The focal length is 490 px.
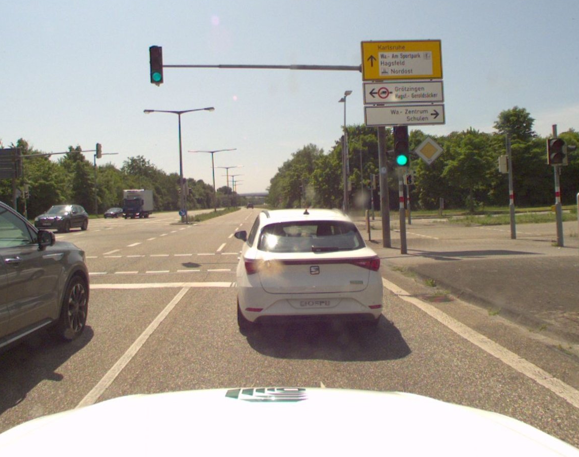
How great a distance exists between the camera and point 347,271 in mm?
5260

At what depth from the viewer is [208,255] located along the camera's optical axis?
47.7 feet

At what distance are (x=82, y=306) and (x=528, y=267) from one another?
8.20 m

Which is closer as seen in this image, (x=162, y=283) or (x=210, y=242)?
(x=162, y=283)

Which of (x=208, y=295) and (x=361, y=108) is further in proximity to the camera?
(x=361, y=108)

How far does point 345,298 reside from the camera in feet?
17.0

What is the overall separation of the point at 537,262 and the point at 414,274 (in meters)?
2.84

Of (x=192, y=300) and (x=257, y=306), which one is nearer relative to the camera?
(x=257, y=306)

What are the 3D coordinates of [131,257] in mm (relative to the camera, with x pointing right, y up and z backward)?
(-4743, -835, -14386)

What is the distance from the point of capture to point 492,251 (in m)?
13.7

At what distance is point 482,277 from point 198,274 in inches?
221

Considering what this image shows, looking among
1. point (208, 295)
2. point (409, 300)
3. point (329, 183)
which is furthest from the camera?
point (329, 183)

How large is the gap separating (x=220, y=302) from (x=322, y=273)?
2993mm

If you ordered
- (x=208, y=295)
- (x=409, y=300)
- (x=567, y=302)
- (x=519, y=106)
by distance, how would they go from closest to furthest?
(x=567, y=302) < (x=409, y=300) < (x=208, y=295) < (x=519, y=106)

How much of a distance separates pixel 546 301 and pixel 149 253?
457 inches

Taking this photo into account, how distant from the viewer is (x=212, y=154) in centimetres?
6782

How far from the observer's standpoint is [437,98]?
620 inches

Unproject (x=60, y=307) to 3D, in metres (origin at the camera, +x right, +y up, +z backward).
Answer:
(-2.45, -0.83, -5.15)

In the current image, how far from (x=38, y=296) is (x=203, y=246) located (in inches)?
506

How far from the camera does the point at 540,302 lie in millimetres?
6519

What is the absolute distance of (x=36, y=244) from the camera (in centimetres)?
479

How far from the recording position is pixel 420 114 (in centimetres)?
1566

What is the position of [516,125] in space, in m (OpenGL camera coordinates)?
(24.49, 11.17, -54.80)
